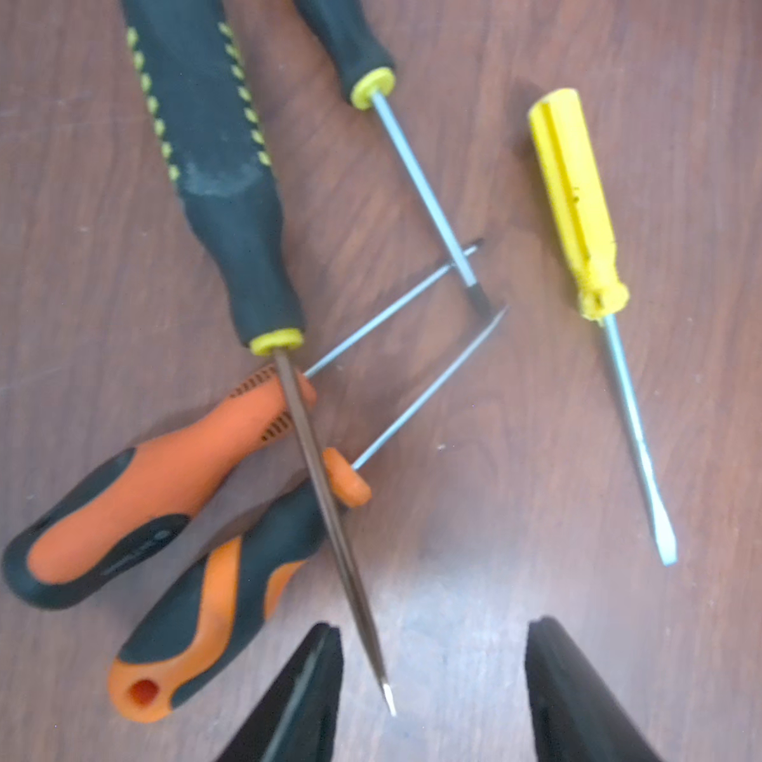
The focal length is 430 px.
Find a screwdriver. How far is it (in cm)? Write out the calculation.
Pixel: (555, 117)
Endpoints: (550, 93), (670, 564)
Span in pixels = √((670 - 550)² + (564 - 93)²) = 486 px
True span ≈ 16.1 cm
Distance = focal length · true span / span in pixels = 430 · 16.1 / 486 = 14.2 cm
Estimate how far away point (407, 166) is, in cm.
13.3
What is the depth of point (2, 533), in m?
0.12
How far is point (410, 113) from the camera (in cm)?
14.1
